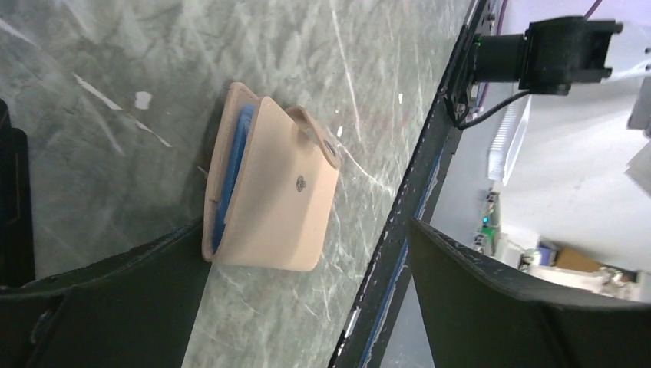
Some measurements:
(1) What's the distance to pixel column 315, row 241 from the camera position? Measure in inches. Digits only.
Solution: 8
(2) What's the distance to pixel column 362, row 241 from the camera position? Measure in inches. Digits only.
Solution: 12
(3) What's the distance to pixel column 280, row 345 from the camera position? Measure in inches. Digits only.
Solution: 9
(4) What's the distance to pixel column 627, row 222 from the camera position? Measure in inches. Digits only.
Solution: 63
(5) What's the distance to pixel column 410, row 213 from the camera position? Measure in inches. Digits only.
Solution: 16
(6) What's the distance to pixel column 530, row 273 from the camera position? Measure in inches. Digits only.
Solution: 39
